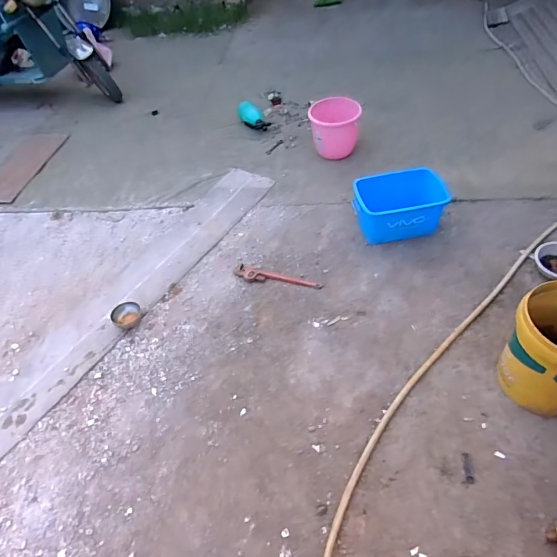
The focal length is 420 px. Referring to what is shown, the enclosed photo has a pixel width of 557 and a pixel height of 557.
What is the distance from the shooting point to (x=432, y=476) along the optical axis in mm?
1308

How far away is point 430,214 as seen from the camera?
1.88 meters

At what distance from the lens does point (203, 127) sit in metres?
2.66

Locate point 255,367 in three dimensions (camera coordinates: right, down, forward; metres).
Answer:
(-0.088, 0.341, 1.615)

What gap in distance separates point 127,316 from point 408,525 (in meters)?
1.28

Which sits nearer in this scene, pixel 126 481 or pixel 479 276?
pixel 126 481

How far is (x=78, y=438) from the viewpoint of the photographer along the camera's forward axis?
58.04 inches

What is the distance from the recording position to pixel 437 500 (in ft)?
4.14

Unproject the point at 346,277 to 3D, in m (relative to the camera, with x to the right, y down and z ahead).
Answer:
(0.307, -0.004, 1.905)

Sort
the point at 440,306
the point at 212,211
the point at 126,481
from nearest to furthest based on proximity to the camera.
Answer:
the point at 126,481 < the point at 440,306 < the point at 212,211

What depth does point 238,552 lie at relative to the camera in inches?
47.54

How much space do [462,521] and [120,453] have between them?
3.595 feet

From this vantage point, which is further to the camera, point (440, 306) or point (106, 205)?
point (106, 205)

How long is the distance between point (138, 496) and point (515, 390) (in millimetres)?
1265

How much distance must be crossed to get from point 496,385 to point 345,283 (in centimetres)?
71.3

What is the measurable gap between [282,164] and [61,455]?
180.9 cm

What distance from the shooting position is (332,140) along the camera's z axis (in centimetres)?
235.0

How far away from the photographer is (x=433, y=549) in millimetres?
1168

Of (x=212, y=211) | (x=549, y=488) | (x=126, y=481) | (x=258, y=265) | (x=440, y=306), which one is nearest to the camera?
(x=549, y=488)

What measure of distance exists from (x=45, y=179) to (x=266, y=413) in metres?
1.95

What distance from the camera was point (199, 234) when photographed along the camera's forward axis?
6.880 feet

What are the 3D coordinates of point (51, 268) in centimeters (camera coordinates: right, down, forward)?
(-110.3, -4.7, 203.5)

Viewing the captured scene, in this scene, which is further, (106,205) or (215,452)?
(106,205)
